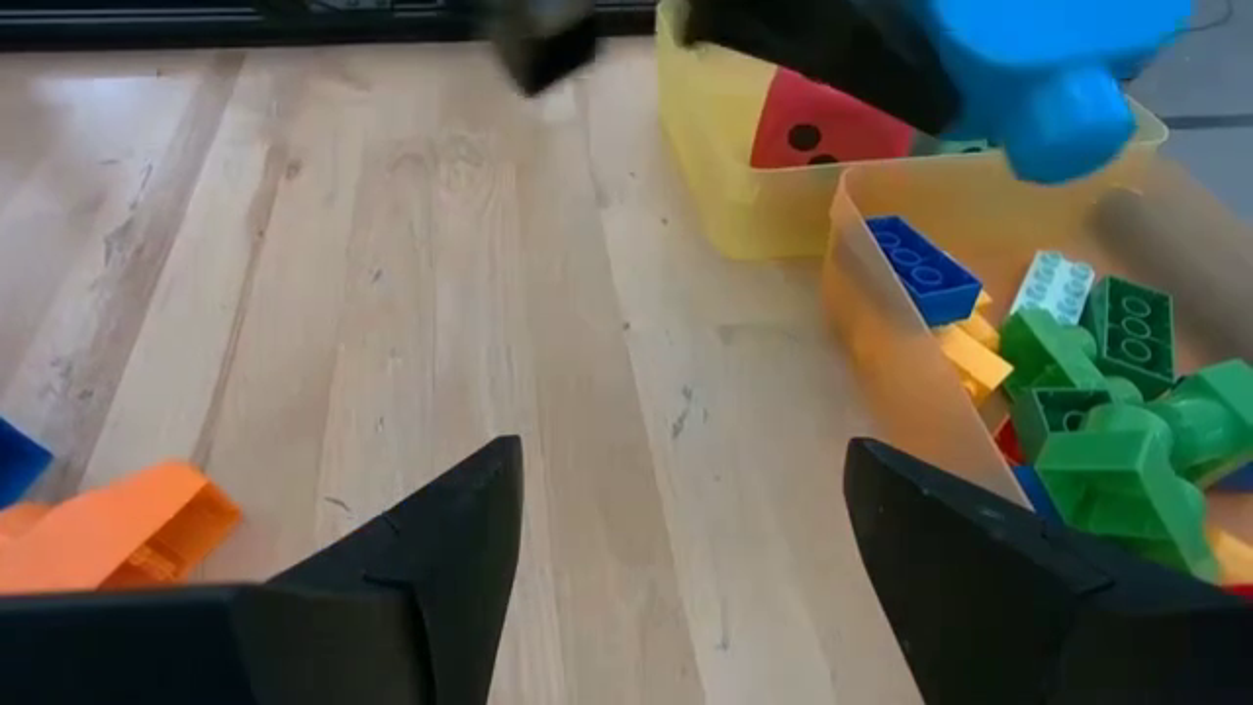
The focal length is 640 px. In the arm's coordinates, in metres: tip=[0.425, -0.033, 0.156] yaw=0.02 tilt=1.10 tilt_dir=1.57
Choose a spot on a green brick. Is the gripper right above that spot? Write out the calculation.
Green brick: at (1128, 312)
Spot straight below the gripper: (650, 700)
Offset right in the image ≈ 0.239 m
Offset up in the image ≈ 0.166 m
Image right, in the arm's axes = (cos(yaw), sin(yaw)) = (cos(0.02), sin(0.02)) = (1.000, 0.020)
Image up, in the arm's axes = (-sin(yaw), cos(yaw)) = (-0.020, 1.000)
Move = offset right · image right + offset up · image up = 0.239 · (1.000, 0.020) + 0.166 · (-0.020, 1.000) = (0.236, 0.171) m
New position = tip + move = (0.425, -0.033) + (0.236, 0.171) = (0.661, 0.138) m
Distance to move = √(0.236² + 0.171²) = 0.291 m
Lined up (within 0.02 m)? 0.291 ≥ 0.02, so no
